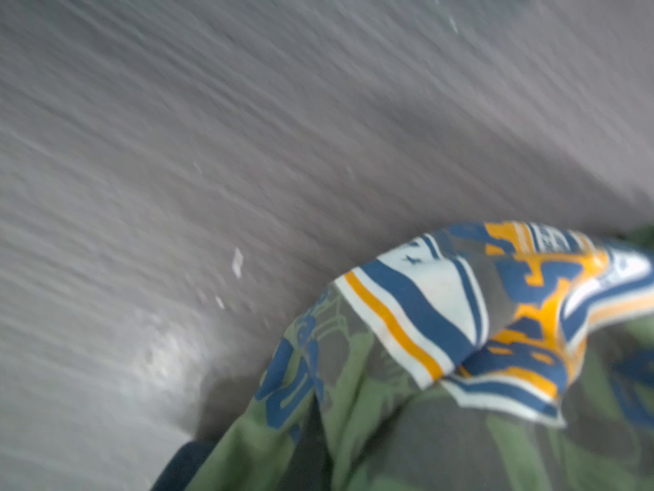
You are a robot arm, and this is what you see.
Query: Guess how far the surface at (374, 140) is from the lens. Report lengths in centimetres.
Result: approx. 12.6 cm
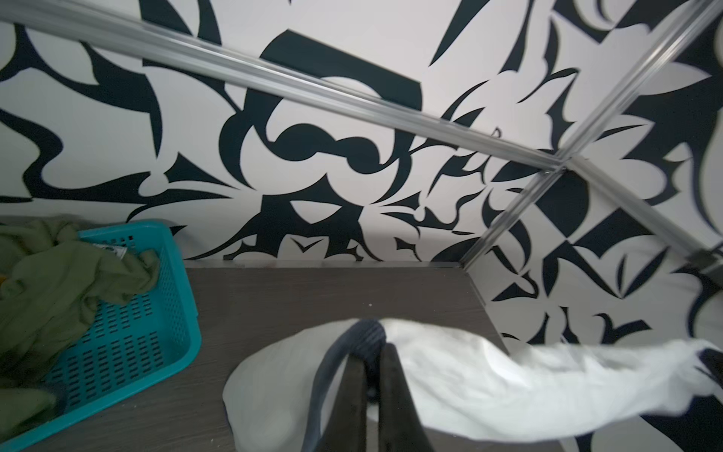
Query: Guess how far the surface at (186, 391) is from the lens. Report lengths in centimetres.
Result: approx. 40.8 cm
